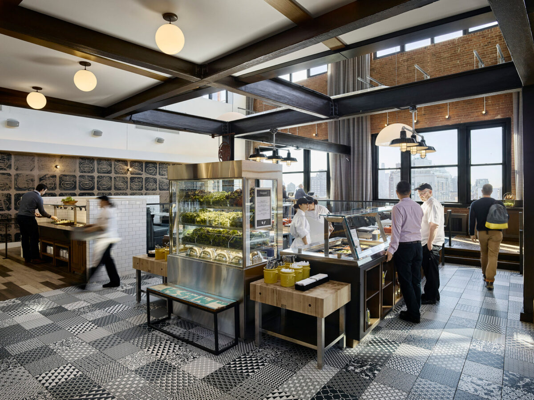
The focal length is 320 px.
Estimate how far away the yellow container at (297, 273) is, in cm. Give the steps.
Edge pixels: (294, 262), (300, 280)
Actual size ≈ 19.4 cm
Size in pixels = sqrt((300 - 294)^2 + (280 - 262)^2) = 19 px
Depth = focal length * actual size / size in pixels = 320 * 19.4 / 19 = 326.7 cm
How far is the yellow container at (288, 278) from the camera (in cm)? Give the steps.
Edge pixels: (287, 268), (287, 287)
Actual size ≈ 18.8 cm
Size in pixels = 287 - 268 = 19 px
Depth = focal length * actual size / size in pixels = 320 * 18.8 / 19 = 316.6 cm
